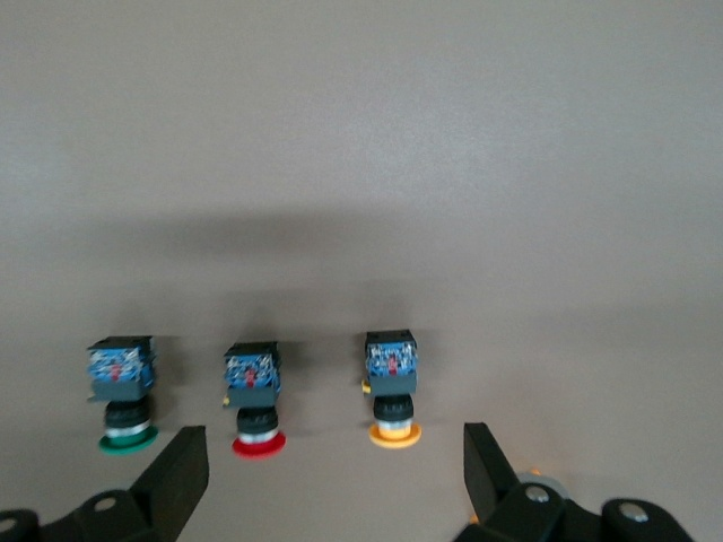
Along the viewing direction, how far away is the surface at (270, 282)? 0.320m
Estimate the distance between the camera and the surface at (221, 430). 0.342m
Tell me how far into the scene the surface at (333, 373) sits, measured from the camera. 0.335m
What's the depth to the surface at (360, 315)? 0.327m
